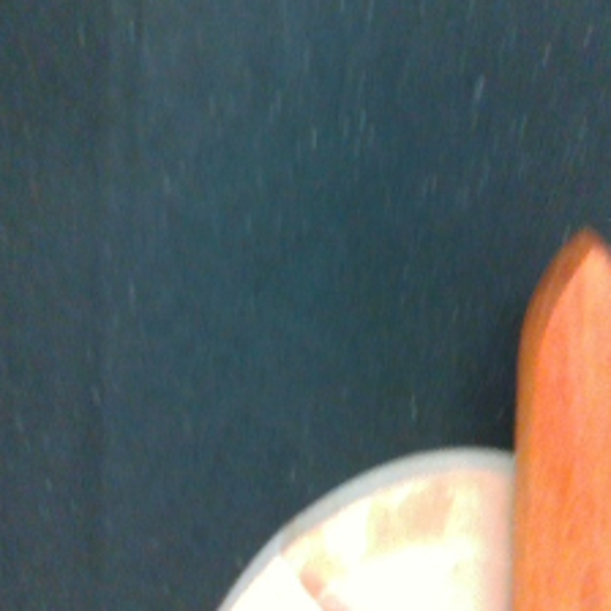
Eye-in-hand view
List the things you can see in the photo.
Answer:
I can see a dark blue-grey speckled surface, an orange-brown piece with a pointed end that looks like wood, and part of a pale, shiny object with a curved rim.
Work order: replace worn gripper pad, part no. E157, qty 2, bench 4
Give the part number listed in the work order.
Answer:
The part number listed is E157.
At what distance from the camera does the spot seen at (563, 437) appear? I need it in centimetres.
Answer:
Approximately 10.4 centimetres
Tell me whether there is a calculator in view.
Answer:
No, there is no calculator in view.
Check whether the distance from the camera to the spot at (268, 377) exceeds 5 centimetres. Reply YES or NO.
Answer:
YES
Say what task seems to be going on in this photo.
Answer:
The task isn't clear, since the view only shows parts of a couple of objects against a dark surface.
